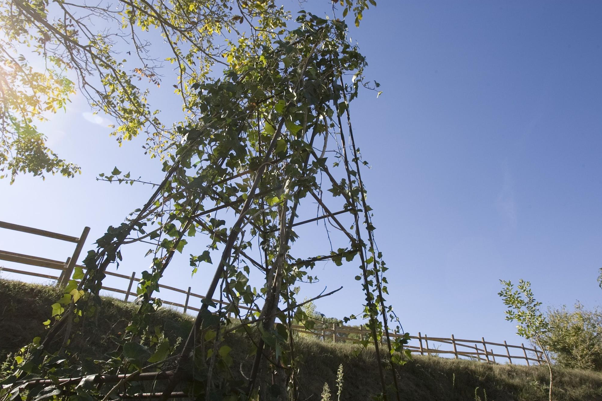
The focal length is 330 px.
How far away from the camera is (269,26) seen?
4009 mm

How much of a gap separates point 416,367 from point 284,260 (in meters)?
9.30

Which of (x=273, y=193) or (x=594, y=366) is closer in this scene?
(x=273, y=193)

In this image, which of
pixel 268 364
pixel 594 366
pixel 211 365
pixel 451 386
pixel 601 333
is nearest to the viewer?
pixel 211 365

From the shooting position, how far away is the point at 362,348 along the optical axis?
2.06m

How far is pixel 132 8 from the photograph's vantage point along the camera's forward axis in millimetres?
3689

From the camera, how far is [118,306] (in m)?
6.00

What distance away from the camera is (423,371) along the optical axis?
8.91 meters

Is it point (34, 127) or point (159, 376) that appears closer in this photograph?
point (159, 376)

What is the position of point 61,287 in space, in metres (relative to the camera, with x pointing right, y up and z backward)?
(-4.07, -1.48, -5.67)

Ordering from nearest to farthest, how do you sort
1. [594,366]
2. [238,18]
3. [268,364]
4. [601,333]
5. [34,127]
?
1. [268,364]
2. [238,18]
3. [34,127]
4. [594,366]
5. [601,333]

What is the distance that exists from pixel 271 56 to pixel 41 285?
6233 millimetres

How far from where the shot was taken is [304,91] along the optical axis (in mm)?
1371

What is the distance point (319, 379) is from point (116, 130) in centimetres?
605

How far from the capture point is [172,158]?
1.63m

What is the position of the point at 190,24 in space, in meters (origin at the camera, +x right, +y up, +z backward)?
(-1.34, 2.13, -4.03)

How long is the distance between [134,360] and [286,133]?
133 cm

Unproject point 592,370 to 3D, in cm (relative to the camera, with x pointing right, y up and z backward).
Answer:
(1340, -781, -1534)

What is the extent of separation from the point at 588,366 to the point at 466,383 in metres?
11.1

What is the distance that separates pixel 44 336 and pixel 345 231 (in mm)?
4913

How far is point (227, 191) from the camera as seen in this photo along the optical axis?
1.44 meters

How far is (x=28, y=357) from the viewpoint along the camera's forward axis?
3.97ft

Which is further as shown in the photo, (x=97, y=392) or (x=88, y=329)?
(x=88, y=329)
